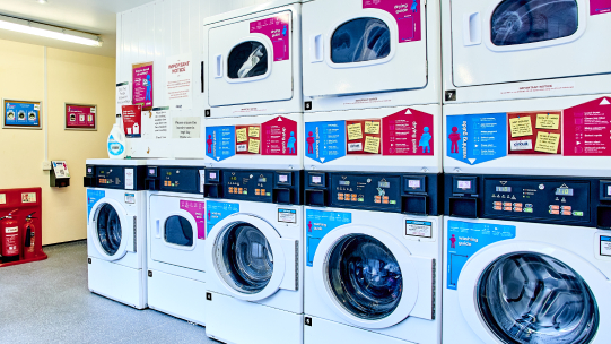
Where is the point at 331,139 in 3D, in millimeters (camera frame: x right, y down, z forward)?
(127, -172, 2797)

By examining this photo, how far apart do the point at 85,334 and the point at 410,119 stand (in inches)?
103

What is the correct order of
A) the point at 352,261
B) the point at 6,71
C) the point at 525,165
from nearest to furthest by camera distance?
the point at 525,165, the point at 352,261, the point at 6,71

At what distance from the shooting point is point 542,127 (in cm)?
225

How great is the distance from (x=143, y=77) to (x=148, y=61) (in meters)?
0.15

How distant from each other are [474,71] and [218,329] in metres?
2.21

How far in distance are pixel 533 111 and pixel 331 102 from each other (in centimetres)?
99

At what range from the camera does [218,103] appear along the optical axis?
3.25m

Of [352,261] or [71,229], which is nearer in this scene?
[352,261]

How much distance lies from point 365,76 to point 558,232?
3.75 feet

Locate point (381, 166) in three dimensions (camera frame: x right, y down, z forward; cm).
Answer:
(37, -2, 262)

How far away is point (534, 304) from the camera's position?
2349mm

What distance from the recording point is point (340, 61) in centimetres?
282

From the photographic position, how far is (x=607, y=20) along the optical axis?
2.12 meters

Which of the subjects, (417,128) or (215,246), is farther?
(215,246)

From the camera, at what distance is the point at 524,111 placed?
2.28 m

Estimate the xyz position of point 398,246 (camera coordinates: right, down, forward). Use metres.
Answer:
(0.45, 0.38, 2.52)

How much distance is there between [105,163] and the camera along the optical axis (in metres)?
4.07

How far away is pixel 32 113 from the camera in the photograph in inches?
236

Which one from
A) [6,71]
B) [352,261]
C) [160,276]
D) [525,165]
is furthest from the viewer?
[6,71]

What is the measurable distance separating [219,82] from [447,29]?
144 centimetres

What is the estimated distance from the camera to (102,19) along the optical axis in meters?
5.25

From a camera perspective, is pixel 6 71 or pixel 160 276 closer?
pixel 160 276
